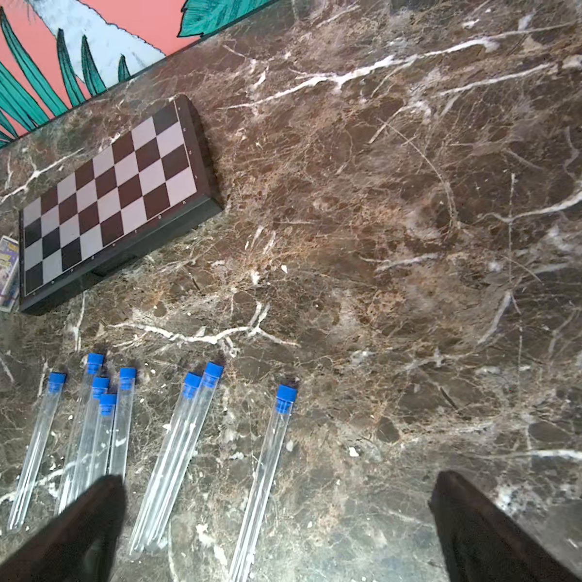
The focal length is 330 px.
- The blue stopper seen at x=287, y=393 vs. the tube seen at x=57, y=379 — which is nearer the gripper?
- The blue stopper.
- The chessboard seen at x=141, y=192, left of the hand or right of it?
- Left.
- wrist cam: the chessboard above or below the jaws' center line, how far
- 0.025m up.
- I want to know how far the chessboard is from the camera.
- 0.362m.
